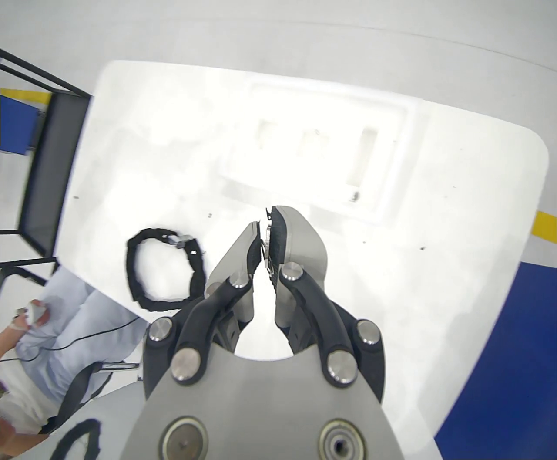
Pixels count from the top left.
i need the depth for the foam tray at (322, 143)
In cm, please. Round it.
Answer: 35 centimetres.
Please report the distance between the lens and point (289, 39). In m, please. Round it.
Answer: 0.98 metres.
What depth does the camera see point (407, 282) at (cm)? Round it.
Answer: 34 centimetres.
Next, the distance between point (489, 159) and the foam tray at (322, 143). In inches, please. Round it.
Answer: 11 inches.
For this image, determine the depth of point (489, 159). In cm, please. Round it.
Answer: 31 centimetres.
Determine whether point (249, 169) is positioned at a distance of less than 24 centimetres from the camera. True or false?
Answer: False.
